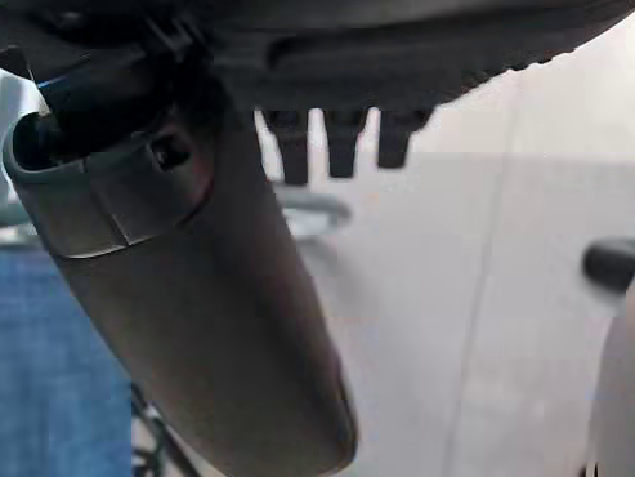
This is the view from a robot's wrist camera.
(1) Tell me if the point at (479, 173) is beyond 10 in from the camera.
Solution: yes
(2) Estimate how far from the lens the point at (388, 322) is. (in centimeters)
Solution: 67.2 cm
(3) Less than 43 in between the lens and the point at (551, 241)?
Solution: yes
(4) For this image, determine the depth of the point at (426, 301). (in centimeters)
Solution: 65.0 cm
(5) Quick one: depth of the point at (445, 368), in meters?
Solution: 0.648 m
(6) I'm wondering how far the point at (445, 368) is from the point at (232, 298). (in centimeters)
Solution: 65.5 cm
